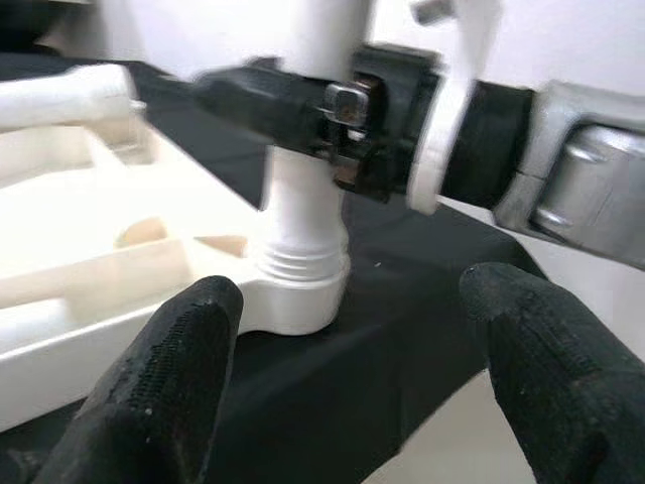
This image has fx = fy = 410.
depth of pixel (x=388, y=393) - 28 cm
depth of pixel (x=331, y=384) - 25 cm
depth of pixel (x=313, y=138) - 17 cm
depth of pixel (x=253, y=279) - 23 cm
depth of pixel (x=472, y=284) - 10 cm
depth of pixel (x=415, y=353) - 29 cm
